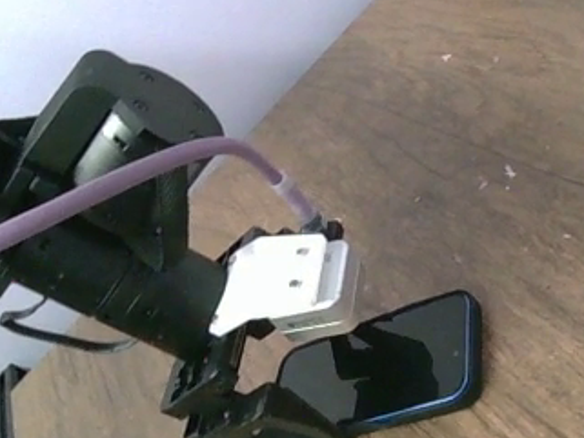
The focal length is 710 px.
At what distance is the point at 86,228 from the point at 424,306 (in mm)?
197

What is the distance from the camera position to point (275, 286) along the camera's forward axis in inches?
13.60

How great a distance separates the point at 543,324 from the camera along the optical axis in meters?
0.365

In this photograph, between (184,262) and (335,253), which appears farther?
(184,262)

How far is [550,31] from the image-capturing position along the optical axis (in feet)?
1.733

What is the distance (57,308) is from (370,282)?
1.603 ft

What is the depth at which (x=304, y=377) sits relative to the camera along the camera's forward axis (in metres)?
0.455

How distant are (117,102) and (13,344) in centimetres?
62.4

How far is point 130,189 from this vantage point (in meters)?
0.320

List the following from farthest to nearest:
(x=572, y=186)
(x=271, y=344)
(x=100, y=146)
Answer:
(x=271, y=344)
(x=572, y=186)
(x=100, y=146)

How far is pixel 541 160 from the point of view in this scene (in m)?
0.446

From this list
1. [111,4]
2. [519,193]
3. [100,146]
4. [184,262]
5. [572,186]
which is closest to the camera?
[100,146]

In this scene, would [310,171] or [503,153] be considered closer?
[503,153]

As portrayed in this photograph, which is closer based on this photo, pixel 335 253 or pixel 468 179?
pixel 335 253

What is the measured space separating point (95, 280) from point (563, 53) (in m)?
0.360

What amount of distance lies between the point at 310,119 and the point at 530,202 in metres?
0.328

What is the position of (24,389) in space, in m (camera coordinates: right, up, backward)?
(-0.283, -0.183, -0.780)

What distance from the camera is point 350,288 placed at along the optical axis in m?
0.343

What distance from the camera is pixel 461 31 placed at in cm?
62.2

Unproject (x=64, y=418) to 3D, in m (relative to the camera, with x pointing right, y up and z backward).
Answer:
(-0.210, -0.186, -0.675)

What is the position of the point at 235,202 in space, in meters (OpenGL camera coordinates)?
(-0.054, 0.015, -0.713)

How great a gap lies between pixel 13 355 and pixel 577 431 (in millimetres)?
708

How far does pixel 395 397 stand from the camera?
0.389 m
